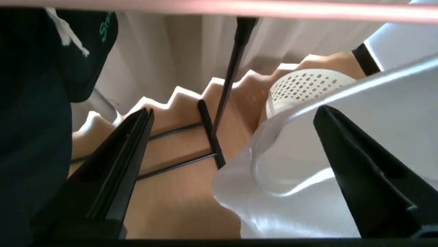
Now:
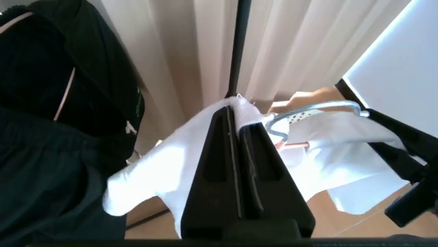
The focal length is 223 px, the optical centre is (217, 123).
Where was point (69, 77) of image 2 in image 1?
out of view
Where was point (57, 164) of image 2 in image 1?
out of view
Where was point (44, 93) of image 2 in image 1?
out of view
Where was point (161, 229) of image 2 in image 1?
[136, 196]
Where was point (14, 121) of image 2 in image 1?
out of view
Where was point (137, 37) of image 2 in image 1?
out of view
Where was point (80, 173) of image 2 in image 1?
out of view
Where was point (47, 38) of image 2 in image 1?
out of view
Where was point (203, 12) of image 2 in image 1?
out of view
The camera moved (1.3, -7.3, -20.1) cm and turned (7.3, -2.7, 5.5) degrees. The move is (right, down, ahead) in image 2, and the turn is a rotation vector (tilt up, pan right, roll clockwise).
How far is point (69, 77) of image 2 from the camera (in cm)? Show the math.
Same point in image 1: out of view, so can't triangulate
Depth by eye ≈ 35.8 cm
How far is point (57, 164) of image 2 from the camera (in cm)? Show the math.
Same point in image 1: out of view, so can't triangulate
Depth by eye ≈ 31.3 cm
